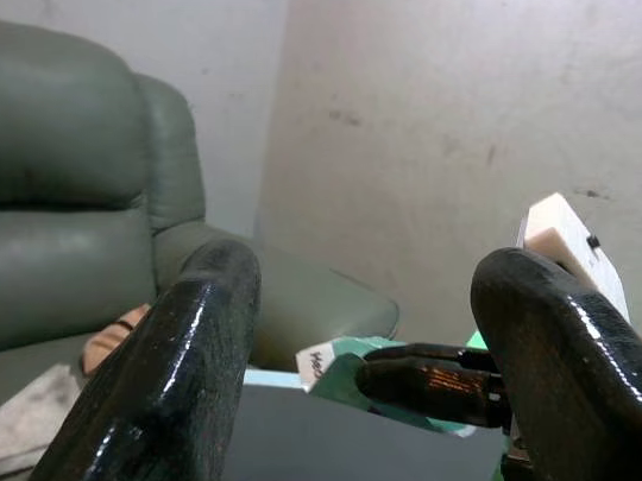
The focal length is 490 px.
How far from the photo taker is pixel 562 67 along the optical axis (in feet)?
3.069

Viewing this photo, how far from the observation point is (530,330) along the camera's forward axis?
0.078 m

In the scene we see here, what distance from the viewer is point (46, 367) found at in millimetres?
817

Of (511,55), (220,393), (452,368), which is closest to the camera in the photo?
(220,393)

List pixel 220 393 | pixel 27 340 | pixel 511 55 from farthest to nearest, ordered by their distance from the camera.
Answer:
pixel 511 55
pixel 27 340
pixel 220 393

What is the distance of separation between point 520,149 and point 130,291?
2.813 feet

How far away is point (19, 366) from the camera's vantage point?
2.671 feet

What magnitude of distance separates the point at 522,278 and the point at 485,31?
3.660 feet

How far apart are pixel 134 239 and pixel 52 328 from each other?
22.6 centimetres

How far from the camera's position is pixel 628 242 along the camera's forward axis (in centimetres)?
88.5

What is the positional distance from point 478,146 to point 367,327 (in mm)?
504

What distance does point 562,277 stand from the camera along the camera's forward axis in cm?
8.0

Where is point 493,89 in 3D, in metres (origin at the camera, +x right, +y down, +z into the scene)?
(0.380, -0.333, 1.036)

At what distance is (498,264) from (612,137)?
0.968 m

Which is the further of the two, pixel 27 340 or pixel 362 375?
pixel 27 340

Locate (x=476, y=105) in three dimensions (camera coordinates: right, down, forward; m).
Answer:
(0.350, -0.307, 1.068)

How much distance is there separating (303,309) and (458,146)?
0.543 meters

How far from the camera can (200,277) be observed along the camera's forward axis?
0.079m

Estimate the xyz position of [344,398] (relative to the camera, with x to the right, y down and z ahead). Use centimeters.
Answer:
(1.2, 8.3, 25.6)

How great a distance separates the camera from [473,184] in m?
1.083

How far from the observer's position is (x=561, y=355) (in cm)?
6.8

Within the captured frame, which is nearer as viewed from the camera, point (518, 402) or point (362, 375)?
point (518, 402)

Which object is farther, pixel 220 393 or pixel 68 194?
pixel 68 194
